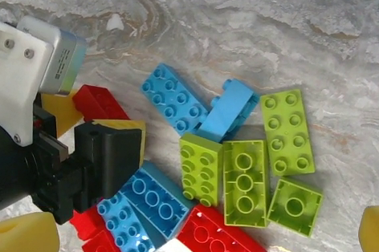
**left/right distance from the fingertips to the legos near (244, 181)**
I'd say 0.030 m right.

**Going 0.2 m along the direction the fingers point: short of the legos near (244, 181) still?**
No

